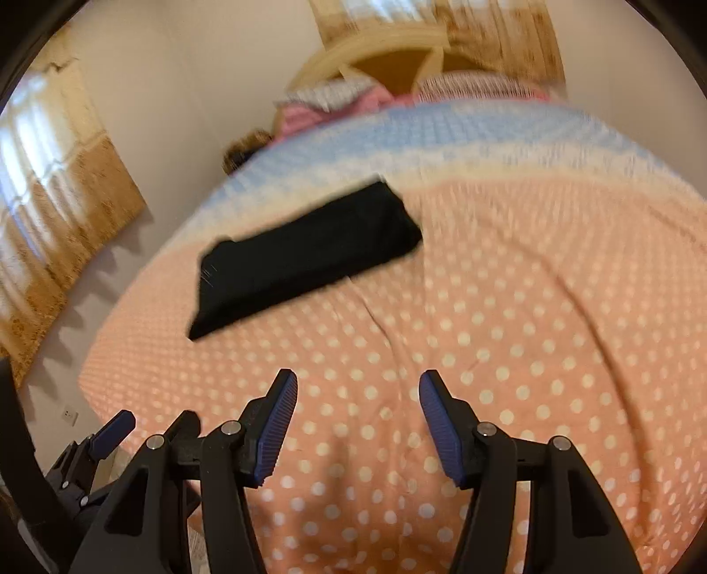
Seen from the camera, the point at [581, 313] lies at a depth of 6 inches.
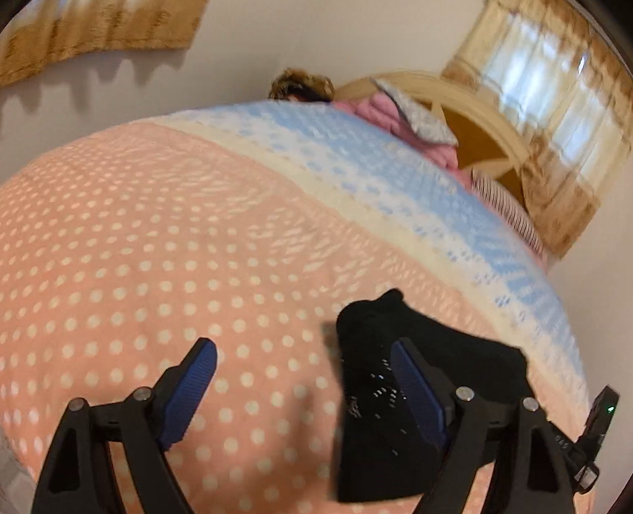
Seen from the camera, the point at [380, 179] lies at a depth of 19 inches.
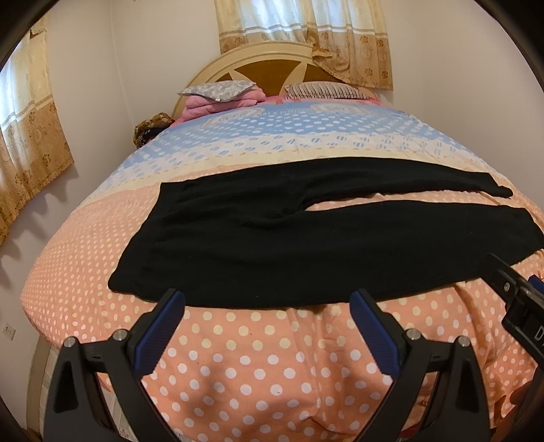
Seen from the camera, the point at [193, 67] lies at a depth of 57 inches.
